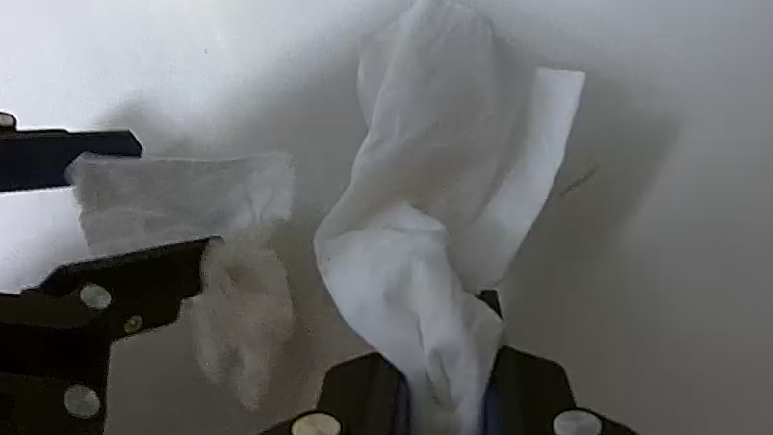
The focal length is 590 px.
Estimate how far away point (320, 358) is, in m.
0.147
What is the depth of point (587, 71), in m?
0.204
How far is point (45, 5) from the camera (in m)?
0.232
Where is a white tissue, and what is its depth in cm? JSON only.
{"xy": [459, 156], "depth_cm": 12.8}
